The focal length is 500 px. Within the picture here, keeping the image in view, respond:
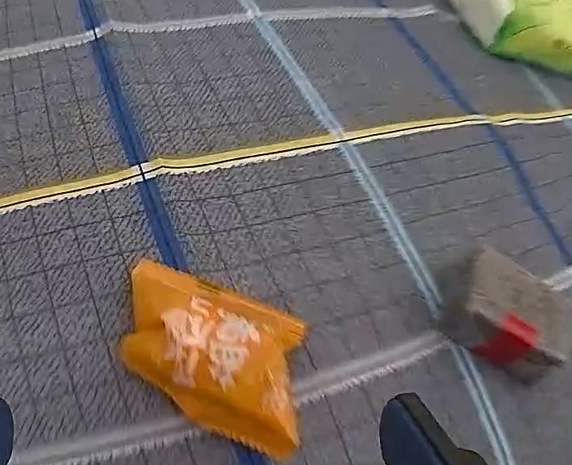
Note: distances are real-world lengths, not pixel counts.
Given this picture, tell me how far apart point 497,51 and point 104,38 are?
282 mm

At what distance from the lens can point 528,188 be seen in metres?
0.276

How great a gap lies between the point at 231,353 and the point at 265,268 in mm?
62

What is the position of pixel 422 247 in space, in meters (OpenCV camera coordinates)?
(0.065, 0.006, 0.231)

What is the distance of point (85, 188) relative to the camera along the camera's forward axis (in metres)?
0.205

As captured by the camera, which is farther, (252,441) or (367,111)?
(367,111)

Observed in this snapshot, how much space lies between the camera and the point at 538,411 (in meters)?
0.201

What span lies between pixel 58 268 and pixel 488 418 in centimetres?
19.2

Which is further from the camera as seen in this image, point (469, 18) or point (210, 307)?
point (469, 18)

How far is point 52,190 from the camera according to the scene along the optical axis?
0.200 meters

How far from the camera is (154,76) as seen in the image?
9.79 inches

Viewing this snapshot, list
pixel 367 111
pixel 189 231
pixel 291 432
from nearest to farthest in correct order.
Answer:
pixel 291 432, pixel 189 231, pixel 367 111

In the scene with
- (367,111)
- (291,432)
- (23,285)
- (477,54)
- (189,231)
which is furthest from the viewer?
(477,54)

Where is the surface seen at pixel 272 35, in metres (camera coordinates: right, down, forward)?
(-0.005, -0.122, 0.291)

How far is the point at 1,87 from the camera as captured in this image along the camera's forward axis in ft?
0.740

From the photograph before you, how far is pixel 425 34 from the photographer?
13.29 inches

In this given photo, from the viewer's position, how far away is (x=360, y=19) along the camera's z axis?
1.067ft

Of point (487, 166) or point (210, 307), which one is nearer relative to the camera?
point (210, 307)

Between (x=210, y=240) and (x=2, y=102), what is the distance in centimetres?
13.4

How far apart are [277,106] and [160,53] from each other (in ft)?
0.240

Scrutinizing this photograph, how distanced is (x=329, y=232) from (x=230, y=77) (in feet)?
0.347

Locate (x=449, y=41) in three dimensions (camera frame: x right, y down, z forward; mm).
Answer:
(127, -142, 341)

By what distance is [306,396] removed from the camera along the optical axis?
0.181 metres
